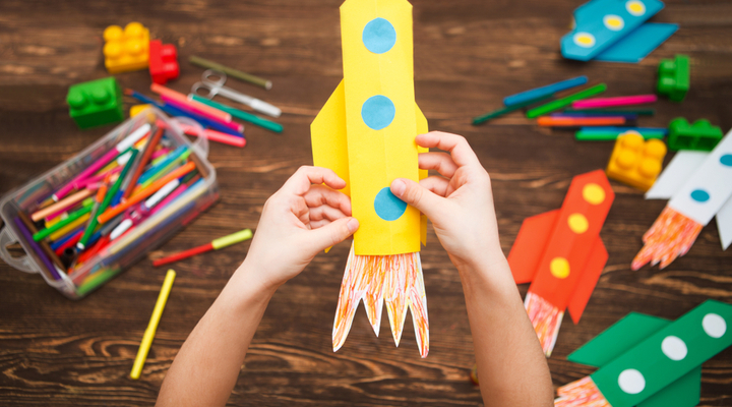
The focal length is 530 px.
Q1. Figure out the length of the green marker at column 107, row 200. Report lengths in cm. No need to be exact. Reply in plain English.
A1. I make the green marker at column 107, row 200 about 13 cm.

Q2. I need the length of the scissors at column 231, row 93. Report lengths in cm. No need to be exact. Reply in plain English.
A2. It measures roughly 12 cm.

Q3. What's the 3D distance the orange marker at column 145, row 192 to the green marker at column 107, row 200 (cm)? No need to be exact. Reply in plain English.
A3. Straight line: 4 cm.

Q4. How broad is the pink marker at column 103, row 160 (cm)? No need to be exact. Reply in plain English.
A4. I'd say 1 cm.

